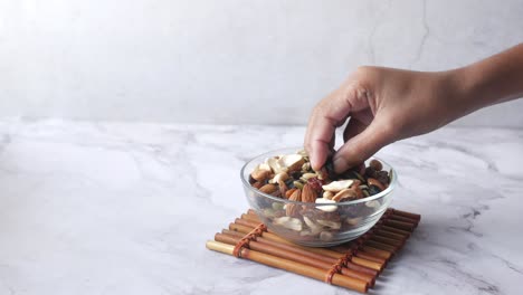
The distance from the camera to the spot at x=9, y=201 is 94 cm.
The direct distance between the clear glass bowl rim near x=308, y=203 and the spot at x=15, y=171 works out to 42 cm.
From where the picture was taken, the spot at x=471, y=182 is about 99 cm away.
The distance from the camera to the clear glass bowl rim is 77 cm.
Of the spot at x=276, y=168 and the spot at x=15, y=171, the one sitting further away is the spot at x=15, y=171.
